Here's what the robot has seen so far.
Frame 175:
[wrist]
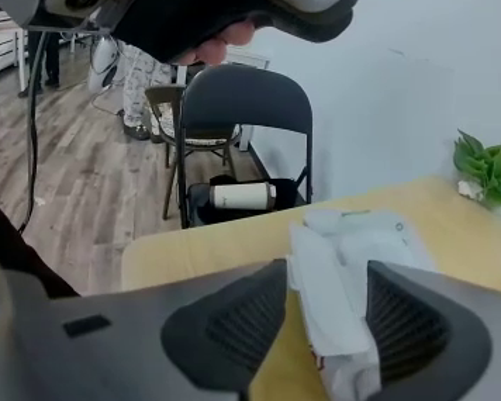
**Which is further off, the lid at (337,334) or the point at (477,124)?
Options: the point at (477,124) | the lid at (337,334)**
the point at (477,124)

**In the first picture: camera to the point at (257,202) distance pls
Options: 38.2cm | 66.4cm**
66.4cm

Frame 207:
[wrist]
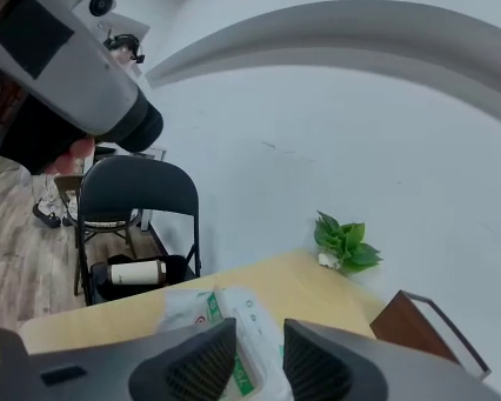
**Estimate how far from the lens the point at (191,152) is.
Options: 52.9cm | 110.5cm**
110.5cm

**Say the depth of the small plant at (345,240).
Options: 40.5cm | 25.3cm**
40.5cm

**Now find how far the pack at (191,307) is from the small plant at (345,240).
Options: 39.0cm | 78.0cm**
39.0cm

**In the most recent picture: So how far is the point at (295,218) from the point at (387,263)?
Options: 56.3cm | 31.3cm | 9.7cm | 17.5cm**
31.3cm

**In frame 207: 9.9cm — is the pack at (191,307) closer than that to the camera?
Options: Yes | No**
No

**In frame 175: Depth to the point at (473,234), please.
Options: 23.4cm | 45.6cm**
23.4cm

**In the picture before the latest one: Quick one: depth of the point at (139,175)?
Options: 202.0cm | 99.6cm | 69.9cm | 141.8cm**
141.8cm

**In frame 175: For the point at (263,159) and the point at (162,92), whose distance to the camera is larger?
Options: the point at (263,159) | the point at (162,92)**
the point at (263,159)

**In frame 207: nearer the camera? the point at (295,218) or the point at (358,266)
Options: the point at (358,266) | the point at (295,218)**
the point at (358,266)

